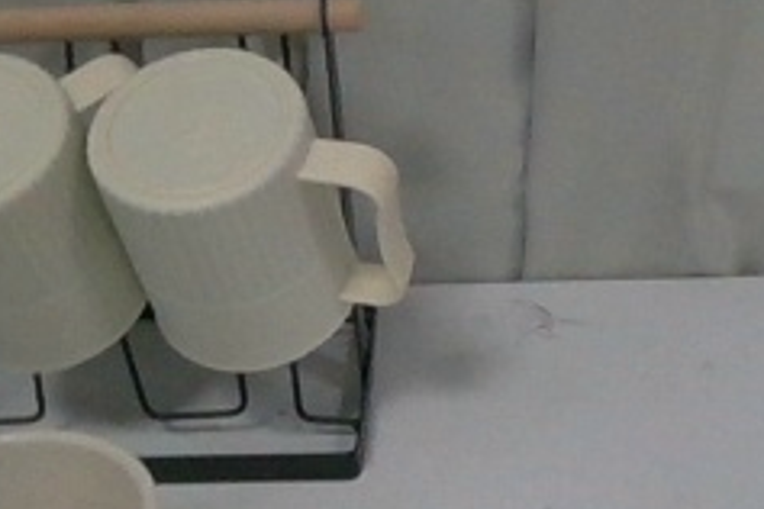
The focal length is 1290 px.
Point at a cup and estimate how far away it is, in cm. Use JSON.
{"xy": [220, 178], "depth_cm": 41.9}
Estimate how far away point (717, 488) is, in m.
0.510
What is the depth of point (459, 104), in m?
0.578
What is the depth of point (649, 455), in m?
0.529
